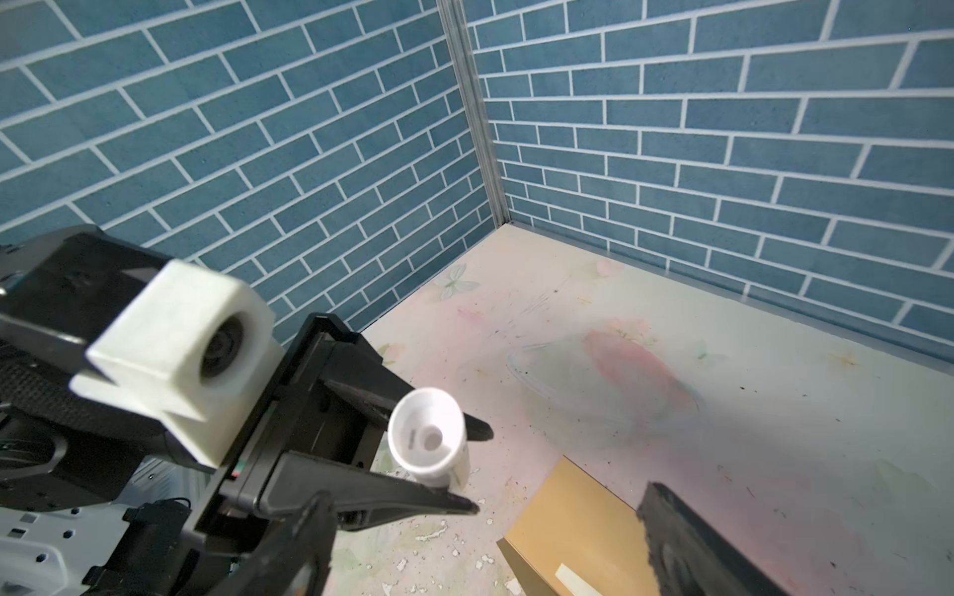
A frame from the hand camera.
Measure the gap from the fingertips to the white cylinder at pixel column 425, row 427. Roughly 33 mm.
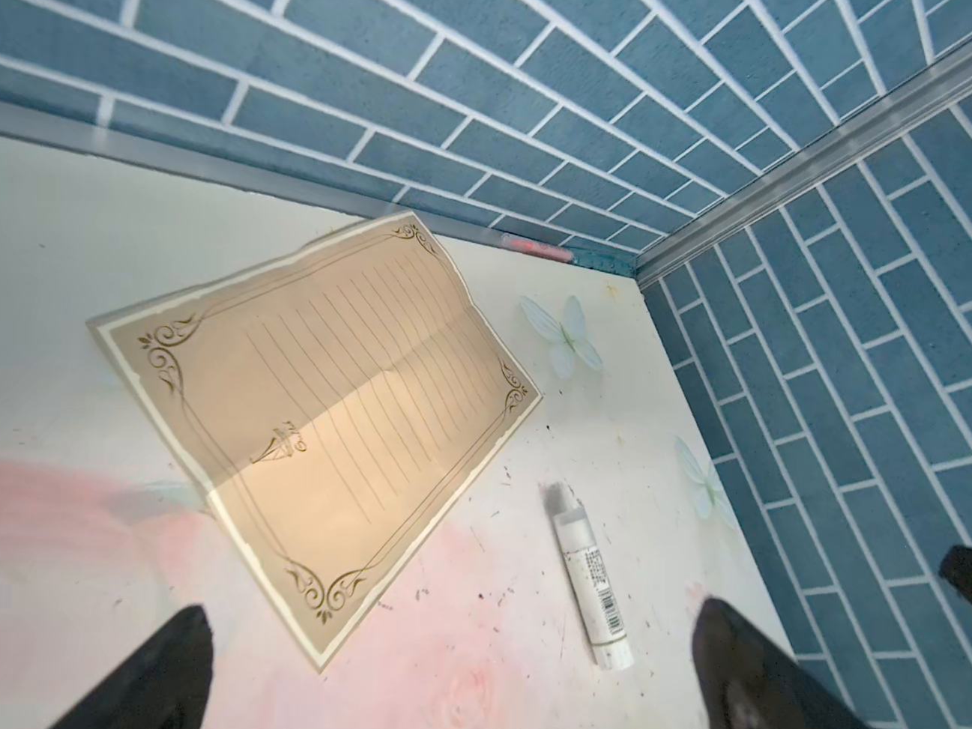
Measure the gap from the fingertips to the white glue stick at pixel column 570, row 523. Roughly 299 mm.
